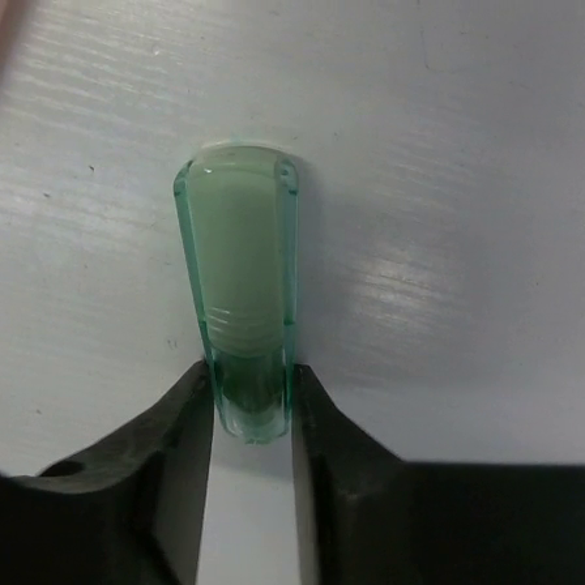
Q: From this photo, how wide is the short translucent green highlighter at pixel x=237, y=195? (in meters)
A: 0.025 m
